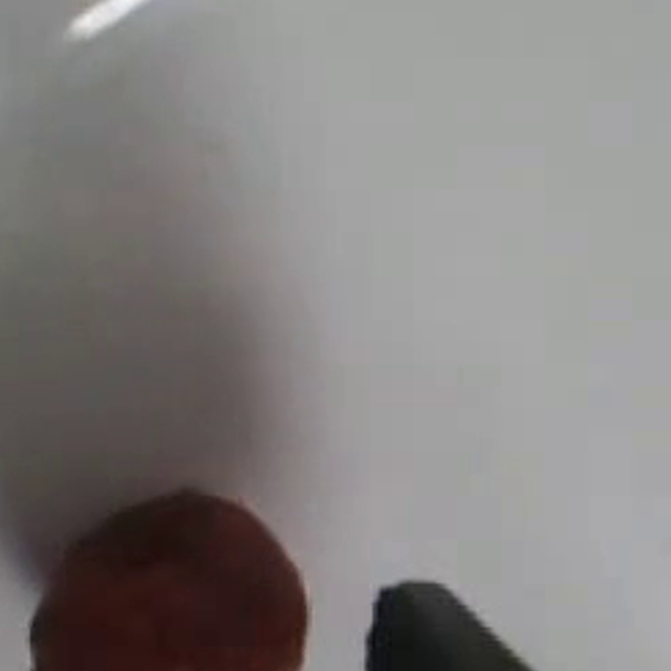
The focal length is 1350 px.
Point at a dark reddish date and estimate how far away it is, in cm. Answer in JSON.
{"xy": [171, 623], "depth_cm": 11.7}
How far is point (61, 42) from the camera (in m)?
0.119
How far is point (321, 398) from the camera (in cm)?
13.5
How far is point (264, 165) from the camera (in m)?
0.128
